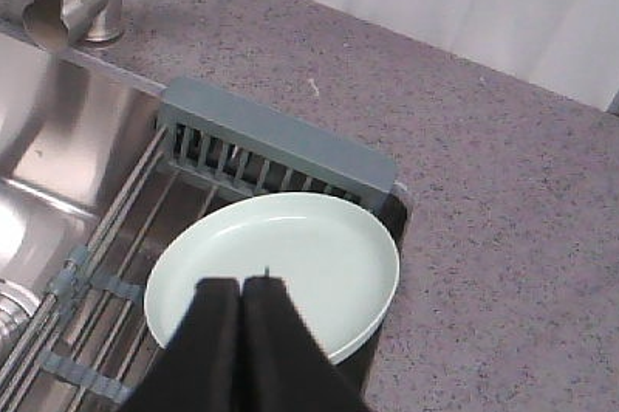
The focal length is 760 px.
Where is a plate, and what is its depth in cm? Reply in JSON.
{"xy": [335, 257], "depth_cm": 56.3}
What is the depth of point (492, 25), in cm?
67.0
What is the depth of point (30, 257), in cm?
71.1
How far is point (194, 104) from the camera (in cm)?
59.9
